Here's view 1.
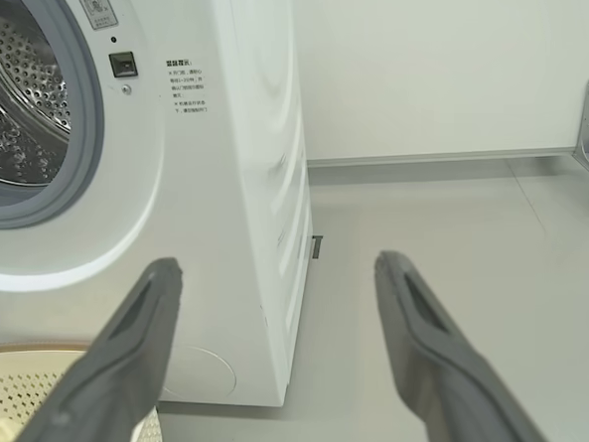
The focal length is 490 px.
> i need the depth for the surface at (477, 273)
About 848 mm
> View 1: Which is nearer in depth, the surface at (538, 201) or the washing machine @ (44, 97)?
The washing machine @ (44, 97)
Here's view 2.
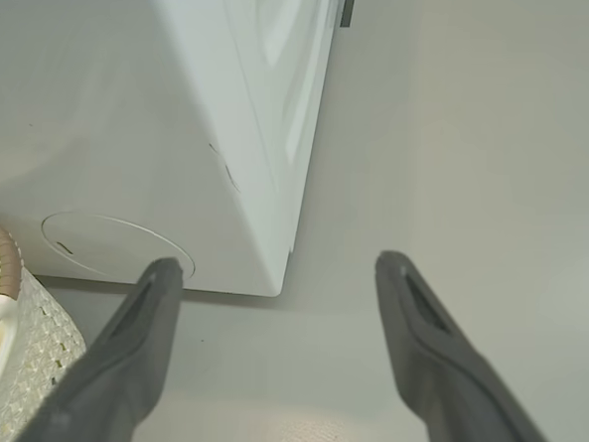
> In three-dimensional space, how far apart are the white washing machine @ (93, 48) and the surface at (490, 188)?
About 344 mm
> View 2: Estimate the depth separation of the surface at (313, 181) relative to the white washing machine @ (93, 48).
About 275 mm
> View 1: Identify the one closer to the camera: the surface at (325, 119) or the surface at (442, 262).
The surface at (442, 262)
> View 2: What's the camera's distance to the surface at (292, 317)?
About 383 mm
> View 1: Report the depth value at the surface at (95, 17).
About 398 mm
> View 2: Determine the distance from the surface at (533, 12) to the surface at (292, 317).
About 425 mm
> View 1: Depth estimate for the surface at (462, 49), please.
About 968 mm
